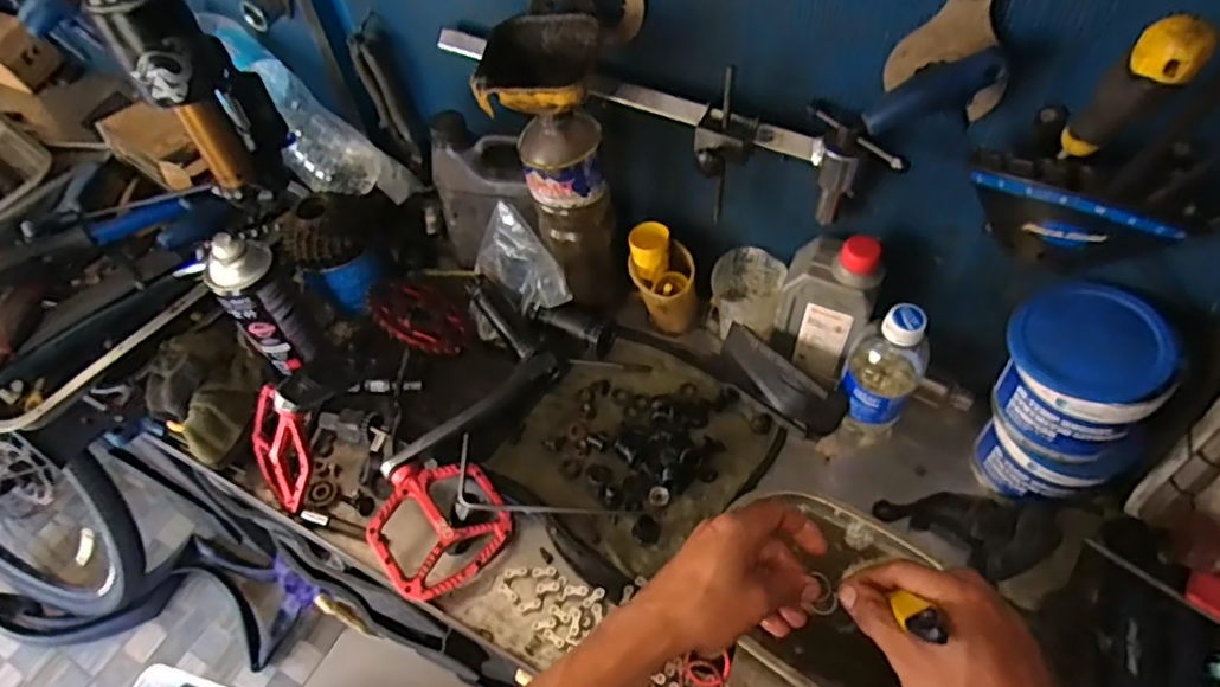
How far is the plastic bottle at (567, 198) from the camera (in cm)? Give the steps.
Edge pixels: (571, 110), (601, 311)
Real size: about 19.5 cm
Size in the image = sqrt((601 - 571)^2 + (311 - 110)^2) = 203 px
Focal length: about 710 px
Distance = focal length * real size / size in the image = 710 * 19.5 / 203 = 68.2 cm
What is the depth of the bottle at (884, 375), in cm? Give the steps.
Edge pixels: (921, 308), (841, 441)
Real size: about 14.0 cm
Size in the image = sqrt((921 - 841)^2 + (441 - 308)^2) = 155 px
Distance = focal length * real size / size in the image = 710 * 14.0 / 155 = 64.1 cm
